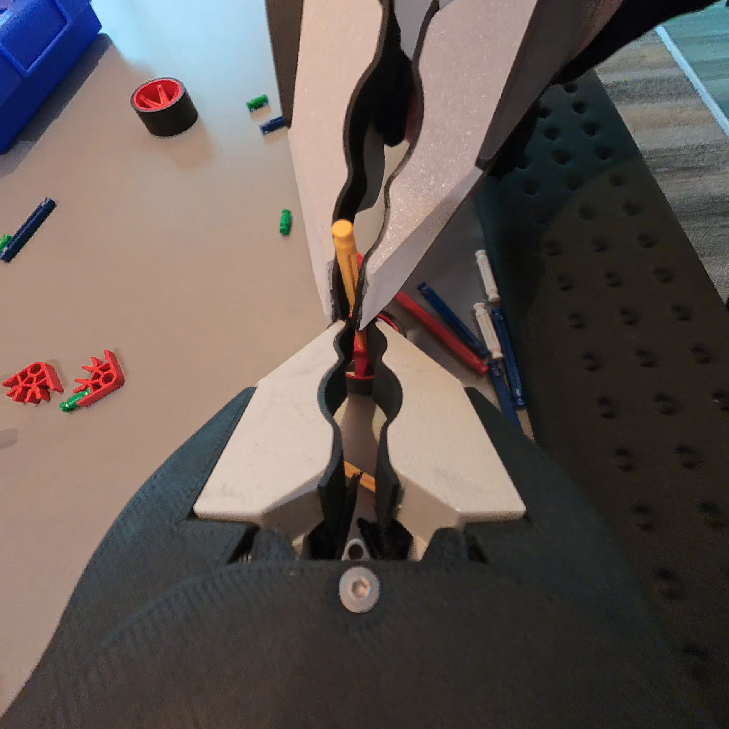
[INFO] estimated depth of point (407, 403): 8.9 centimeters
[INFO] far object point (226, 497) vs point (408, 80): point (408, 80)
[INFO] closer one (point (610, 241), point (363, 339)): point (363, 339)
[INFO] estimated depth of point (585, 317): 16.2 centimeters
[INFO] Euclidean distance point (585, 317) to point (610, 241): 5.0 centimeters
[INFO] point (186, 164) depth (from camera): 25.0 centimeters
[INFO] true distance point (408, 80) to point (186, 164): 20.9 centimeters
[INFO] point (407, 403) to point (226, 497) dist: 4.7 centimeters
